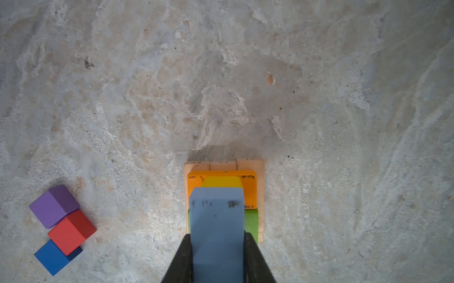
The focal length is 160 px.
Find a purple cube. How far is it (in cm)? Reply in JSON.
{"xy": [55, 203], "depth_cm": 15.9}
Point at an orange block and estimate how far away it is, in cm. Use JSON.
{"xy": [74, 228], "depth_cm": 16.2}
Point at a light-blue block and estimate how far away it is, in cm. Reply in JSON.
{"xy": [216, 204], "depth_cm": 8.4}
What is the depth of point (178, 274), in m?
0.065
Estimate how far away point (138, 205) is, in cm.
17.1
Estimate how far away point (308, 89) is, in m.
0.147
